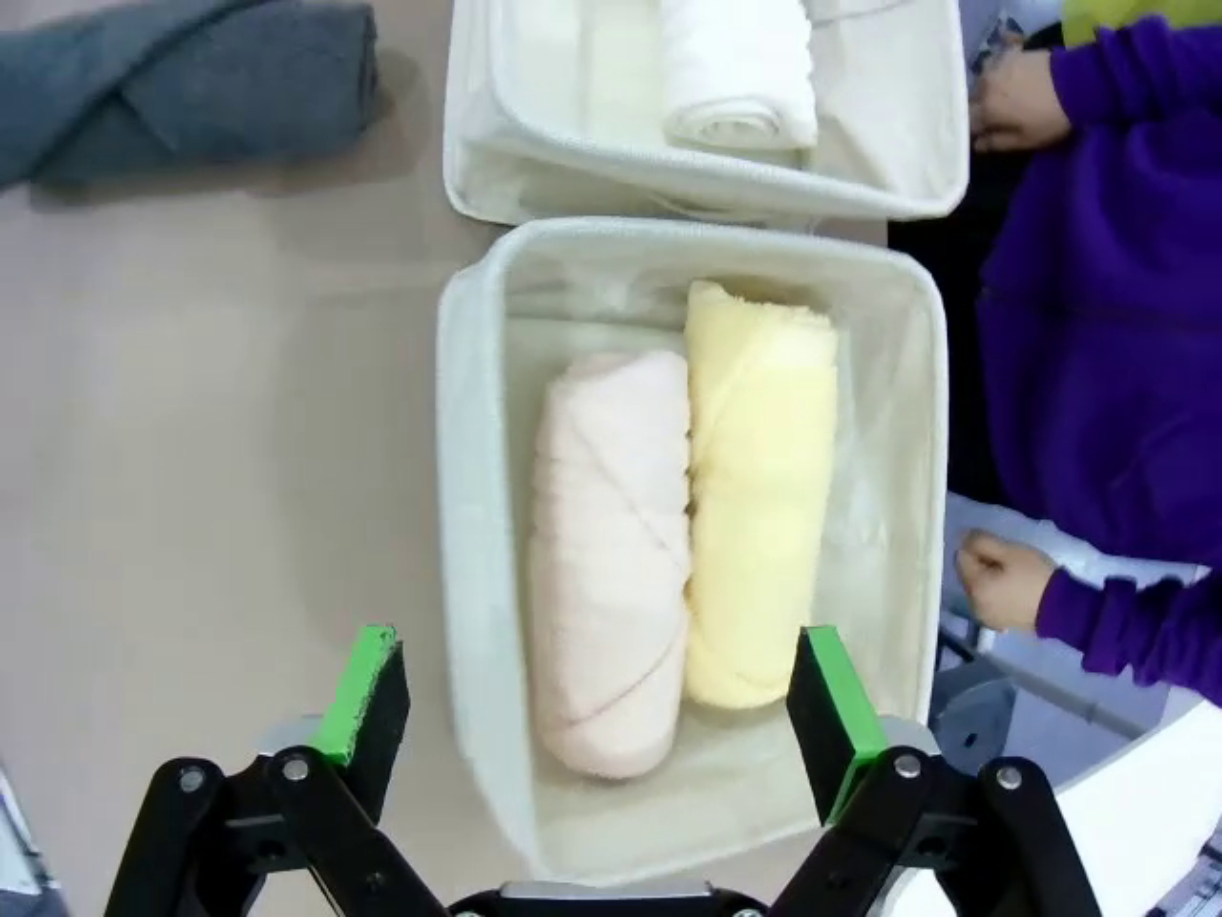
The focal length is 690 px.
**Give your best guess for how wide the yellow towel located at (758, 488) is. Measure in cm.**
Around 6.9 cm.

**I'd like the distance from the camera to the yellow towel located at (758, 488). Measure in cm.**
Around 32.6 cm.

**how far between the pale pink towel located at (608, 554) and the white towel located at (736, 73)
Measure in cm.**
Around 24.3 cm.

